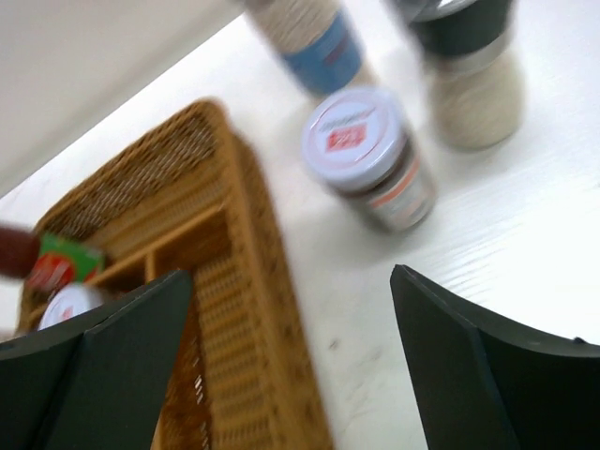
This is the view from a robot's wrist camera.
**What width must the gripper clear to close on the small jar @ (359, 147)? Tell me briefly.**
The width of the small jar @ (359, 147) is 55 mm.

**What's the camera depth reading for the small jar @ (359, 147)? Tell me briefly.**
The range from the camera to the small jar @ (359, 147) is 200 mm.

